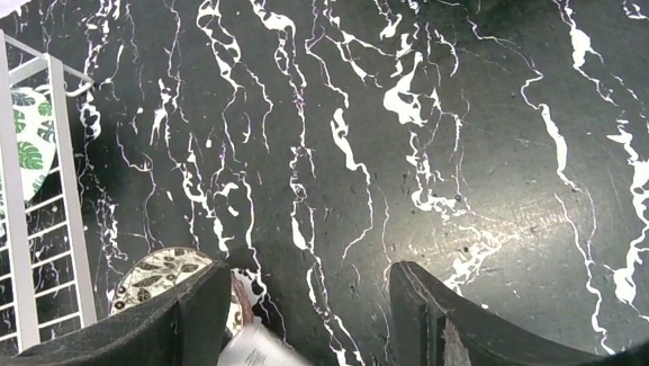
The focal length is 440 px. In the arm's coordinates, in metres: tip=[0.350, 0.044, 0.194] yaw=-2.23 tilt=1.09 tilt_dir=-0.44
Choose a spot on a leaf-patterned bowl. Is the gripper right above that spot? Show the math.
Leaf-patterned bowl: at (32, 105)
Going straight down, the gripper lands at: (411, 281)
Error right in the image ≈ -0.319 m
Error up in the image ≈ 0.157 m
Image right, in the arm's axes = (cos(yaw), sin(yaw)) = (cos(-2.23), sin(-2.23)) = (-0.612, -0.790)
Image up, in the arm's axes = (-sin(yaw), cos(yaw)) = (0.790, -0.612)
Move = error right × image right + error up × image up = -0.319 × (-0.612, -0.790) + 0.157 × (0.790, -0.612) = (0.319, 0.156) m
Target = tip + move = (0.350, 0.044) + (0.319, 0.156) = (0.669, 0.200) m
Distance to move = √(0.319² + 0.156²) = 0.355 m
Lined up (within 0.02 m)? 0.355 ≥ 0.02, so no
